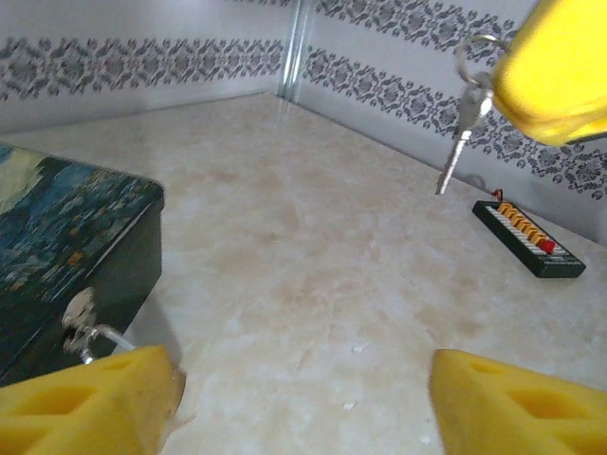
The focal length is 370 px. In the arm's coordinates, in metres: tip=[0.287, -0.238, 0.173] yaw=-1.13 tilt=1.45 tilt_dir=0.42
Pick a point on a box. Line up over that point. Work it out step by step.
Box: pixel (66, 257)
Spot straight below the gripper: below the image
Error right in the image: about -0.119 m
Error up in the image: about 0.102 m
Image right, in the arm's axes = (cos(yaw), sin(yaw)) = (cos(-1.13), sin(-1.13)) = (0.427, -0.904)
Image up, in the arm's axes = (-sin(yaw), cos(yaw)) = (0.904, 0.427)
Move = error right * image right + error up * image up = -0.119 * (0.427, -0.904) + 0.102 * (0.904, 0.427) = (0.041, 0.151) m
Goal = tip + move = (0.287, -0.238) + (0.041, 0.151) = (0.328, -0.087) m
Length of the move = sqrt(0.041^2 + 0.151^2) = 0.156 m
Lined up to begin with (within 0.02 m)? 0.156 >= 0.02, so no
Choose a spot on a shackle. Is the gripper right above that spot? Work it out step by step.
Shackle: pixel (99, 331)
Spot straight below the gripper: below the image
Error right in the image: about -0.095 m
Error up in the image: about 0.082 m
Image right, in the arm's axes = (cos(yaw), sin(yaw)) = (cos(-1.13), sin(-1.13)) = (0.427, -0.904)
Image up, in the arm's axes = (-sin(yaw), cos(yaw)) = (0.904, 0.427)
Move = error right * image right + error up * image up = -0.095 * (0.427, -0.904) + 0.082 * (0.904, 0.427) = (0.034, 0.121) m
Goal = tip + move = (0.287, -0.238) + (0.034, 0.121) = (0.321, -0.117) m
Length of the move = sqrt(0.034^2 + 0.121^2) = 0.126 m
Lined up (within 0.02 m)? 0.126 >= 0.02, so no
